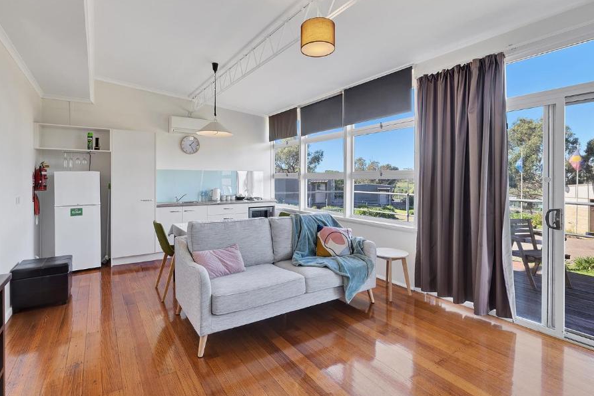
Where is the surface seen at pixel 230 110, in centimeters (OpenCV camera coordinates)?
(-133, -176, 584)

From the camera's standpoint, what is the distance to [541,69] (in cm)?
267

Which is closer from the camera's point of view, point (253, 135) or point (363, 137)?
point (363, 137)

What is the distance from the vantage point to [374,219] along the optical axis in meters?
4.26

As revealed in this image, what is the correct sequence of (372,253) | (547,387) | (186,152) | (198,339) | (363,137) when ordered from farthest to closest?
(186,152) > (363,137) > (372,253) > (198,339) > (547,387)

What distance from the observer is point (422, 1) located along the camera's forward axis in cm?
239

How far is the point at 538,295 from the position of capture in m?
2.80

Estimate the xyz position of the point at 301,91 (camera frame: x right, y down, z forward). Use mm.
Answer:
(60, -1712, 4737)

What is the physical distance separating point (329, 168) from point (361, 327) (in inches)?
112

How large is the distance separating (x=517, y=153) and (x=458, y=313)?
64.0 inches

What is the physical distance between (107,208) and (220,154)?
2.12 metres

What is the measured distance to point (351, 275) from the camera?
2.89 meters

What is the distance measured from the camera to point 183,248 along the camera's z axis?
2.71 metres

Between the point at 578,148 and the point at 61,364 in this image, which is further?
the point at 578,148

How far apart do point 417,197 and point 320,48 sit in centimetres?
227

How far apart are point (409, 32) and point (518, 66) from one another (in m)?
1.03

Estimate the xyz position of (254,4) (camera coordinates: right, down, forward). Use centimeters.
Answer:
(-37, -166, 251)

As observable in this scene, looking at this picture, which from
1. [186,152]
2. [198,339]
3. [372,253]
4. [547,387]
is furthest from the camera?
[186,152]

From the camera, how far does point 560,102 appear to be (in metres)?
2.55

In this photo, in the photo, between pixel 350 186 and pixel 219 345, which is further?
pixel 350 186

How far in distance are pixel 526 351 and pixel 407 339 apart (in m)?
0.87

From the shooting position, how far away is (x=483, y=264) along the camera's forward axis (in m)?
2.84

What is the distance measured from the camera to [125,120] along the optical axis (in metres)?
4.74
